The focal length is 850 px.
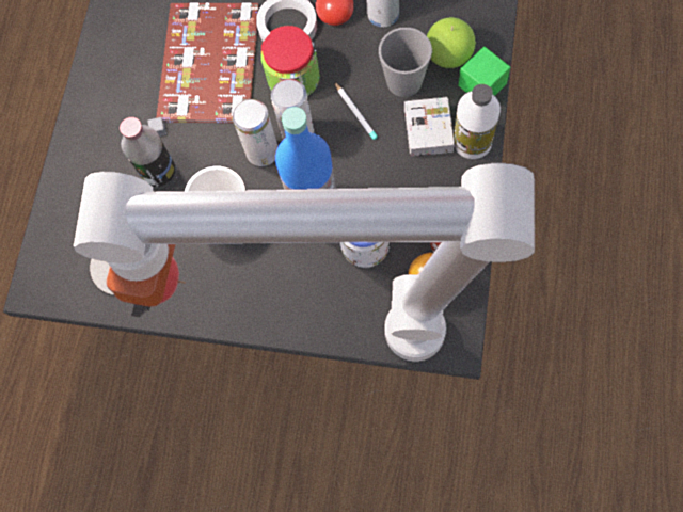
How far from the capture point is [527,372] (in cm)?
218.6

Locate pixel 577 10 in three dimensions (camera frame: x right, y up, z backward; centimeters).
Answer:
(69.7, 72.5, -251.5)

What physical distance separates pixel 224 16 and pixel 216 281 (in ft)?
1.549

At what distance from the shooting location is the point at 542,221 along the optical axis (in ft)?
7.590

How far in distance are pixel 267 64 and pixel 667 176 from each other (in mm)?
1416

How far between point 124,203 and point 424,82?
0.716m

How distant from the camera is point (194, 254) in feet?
4.406

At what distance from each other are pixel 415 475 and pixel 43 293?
1.130 meters

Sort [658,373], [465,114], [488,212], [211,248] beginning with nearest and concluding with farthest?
[488,212] < [465,114] < [211,248] < [658,373]

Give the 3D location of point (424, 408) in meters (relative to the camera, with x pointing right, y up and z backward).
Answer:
(0.211, -0.387, -2.173)

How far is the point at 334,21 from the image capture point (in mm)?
1428

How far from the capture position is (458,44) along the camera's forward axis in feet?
4.455

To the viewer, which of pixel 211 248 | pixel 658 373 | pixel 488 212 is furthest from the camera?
pixel 658 373

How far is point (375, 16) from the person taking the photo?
1.427 meters

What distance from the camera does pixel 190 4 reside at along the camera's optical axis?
1479 millimetres

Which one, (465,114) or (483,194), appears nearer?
(483,194)

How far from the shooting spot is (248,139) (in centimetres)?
128.8

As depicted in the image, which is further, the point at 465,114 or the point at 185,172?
the point at 185,172

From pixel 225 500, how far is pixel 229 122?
1.103m

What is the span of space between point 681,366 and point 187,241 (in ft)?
5.567

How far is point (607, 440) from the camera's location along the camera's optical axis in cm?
212.2

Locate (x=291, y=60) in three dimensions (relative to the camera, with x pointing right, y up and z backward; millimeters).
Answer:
(-78, 306, -1333)

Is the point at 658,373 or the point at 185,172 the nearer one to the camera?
the point at 185,172
